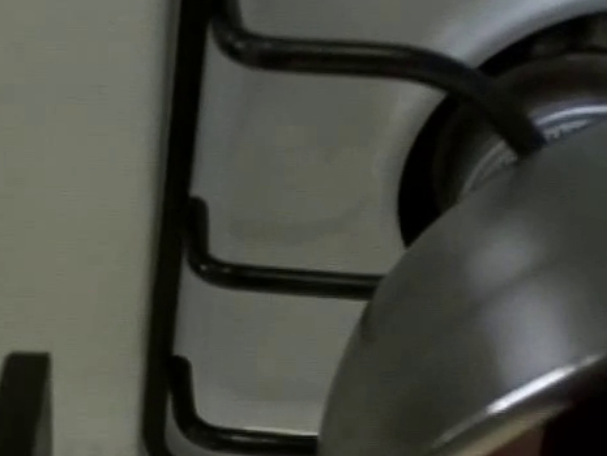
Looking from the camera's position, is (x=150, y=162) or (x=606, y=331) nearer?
(x=606, y=331)

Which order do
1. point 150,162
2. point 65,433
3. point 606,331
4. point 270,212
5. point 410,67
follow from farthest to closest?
point 65,433
point 270,212
point 150,162
point 410,67
point 606,331

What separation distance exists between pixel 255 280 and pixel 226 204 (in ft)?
0.115

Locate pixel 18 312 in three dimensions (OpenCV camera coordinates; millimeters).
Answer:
(-82, 24, 267)

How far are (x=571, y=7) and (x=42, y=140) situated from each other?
131 mm

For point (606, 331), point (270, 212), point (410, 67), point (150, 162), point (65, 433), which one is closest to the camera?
point (606, 331)

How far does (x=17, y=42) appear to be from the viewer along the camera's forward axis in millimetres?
218

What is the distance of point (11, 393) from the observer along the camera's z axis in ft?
0.436

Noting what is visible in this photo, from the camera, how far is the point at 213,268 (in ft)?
0.753

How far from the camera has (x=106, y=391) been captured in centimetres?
28.9

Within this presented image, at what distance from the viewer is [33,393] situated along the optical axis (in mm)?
134

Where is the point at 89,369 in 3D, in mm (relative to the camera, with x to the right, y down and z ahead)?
(-64, 43, 282)

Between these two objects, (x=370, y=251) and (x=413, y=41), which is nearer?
(x=413, y=41)

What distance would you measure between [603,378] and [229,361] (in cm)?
17.3

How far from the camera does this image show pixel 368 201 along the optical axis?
0.269m

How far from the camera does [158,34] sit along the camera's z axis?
0.730ft

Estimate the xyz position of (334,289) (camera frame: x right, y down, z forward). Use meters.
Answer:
(0.007, 0.015, 0.233)

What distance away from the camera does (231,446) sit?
0.267 m

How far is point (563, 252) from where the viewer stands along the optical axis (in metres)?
0.146

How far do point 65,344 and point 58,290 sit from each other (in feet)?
0.069

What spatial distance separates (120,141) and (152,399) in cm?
9.2
